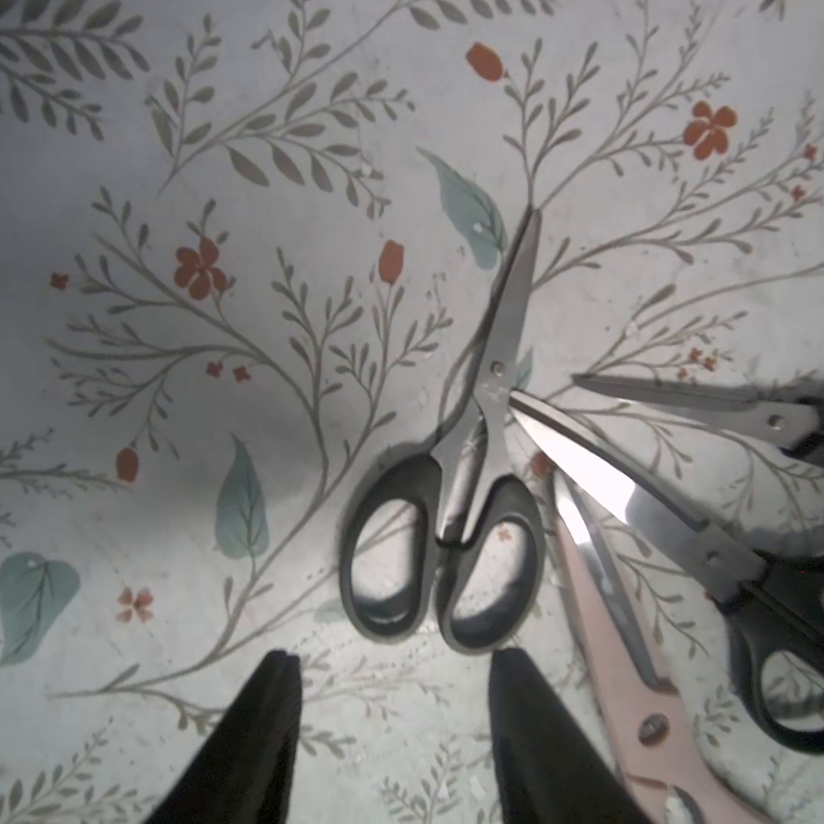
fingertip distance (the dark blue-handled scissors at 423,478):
4.7 cm
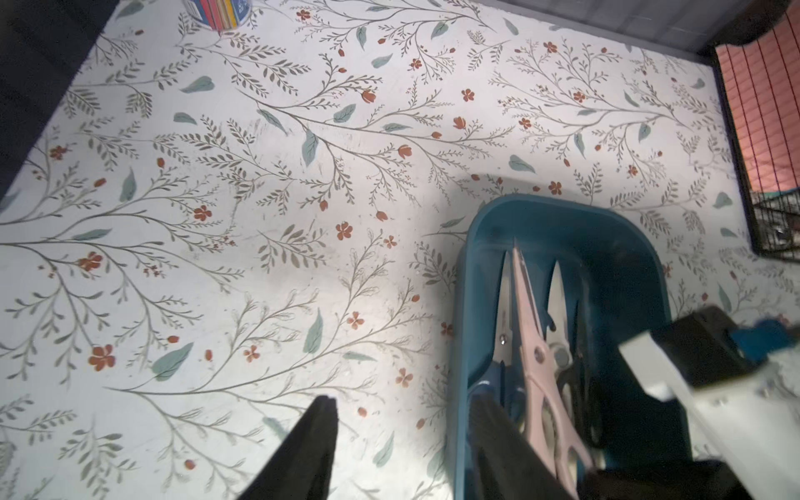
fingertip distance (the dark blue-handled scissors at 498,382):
18.7 cm
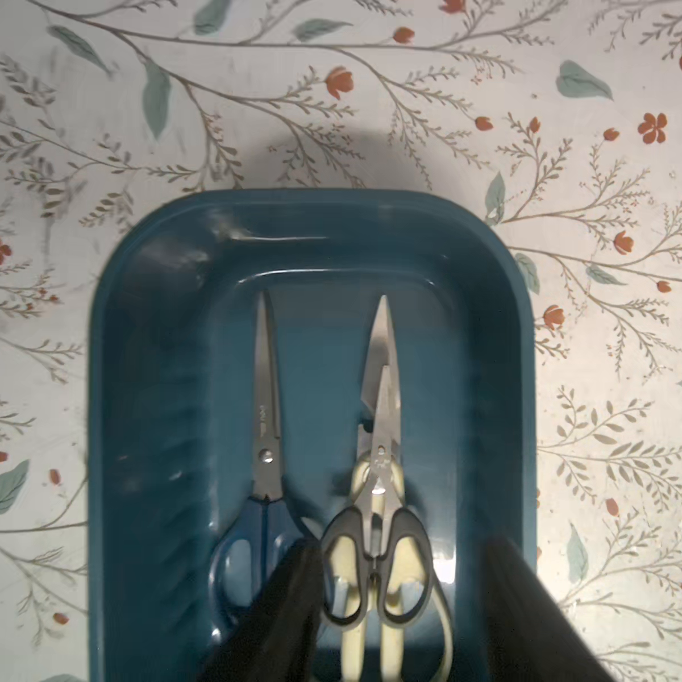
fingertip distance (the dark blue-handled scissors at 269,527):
12.4 cm
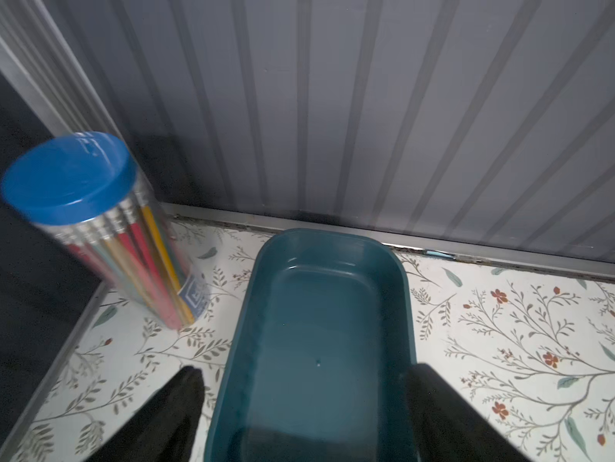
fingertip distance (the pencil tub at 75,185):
16.3 cm
